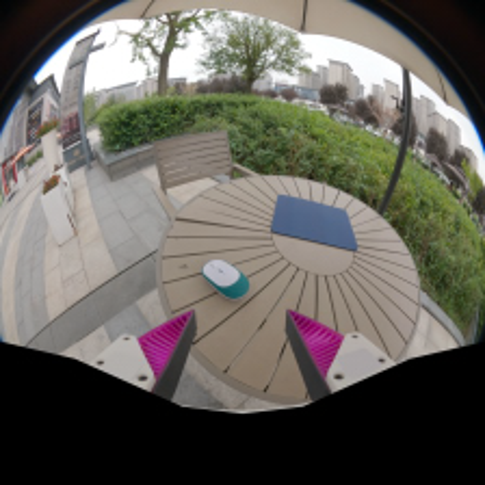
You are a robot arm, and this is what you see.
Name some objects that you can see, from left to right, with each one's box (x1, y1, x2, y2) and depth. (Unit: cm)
- wooden chair: [154, 132, 258, 219], 96.1 cm
- white and teal computer mouse: [201, 260, 249, 299], 33.3 cm
- dark blue mouse pad: [271, 195, 357, 251], 53.5 cm

